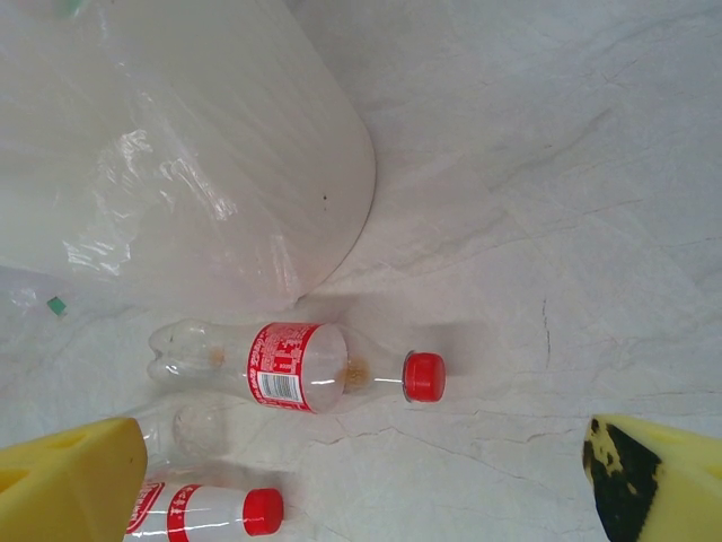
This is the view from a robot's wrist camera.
Tell me the distance from the viewpoint to pixel (306, 418).
Around 34.3 centimeters

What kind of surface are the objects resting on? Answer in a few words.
a pale, marble-look surface

Depth check: is pixel (346, 288) in front of pixel (63, 516) from the camera's point of view?
No

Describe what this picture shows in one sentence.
Clear plastic bottles with red caps and red-and-white labels lie beside a large white container covered in clear plastic, with two yellow gripper fingers spread apart at the lower edges of the view.

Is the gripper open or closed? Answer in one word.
Open

What's the range from the camera to pixel (451, 457)?
Around 28.7 centimeters

Depth of the bin wall at (169, 136) from the viewer?
Around 18.5 centimeters

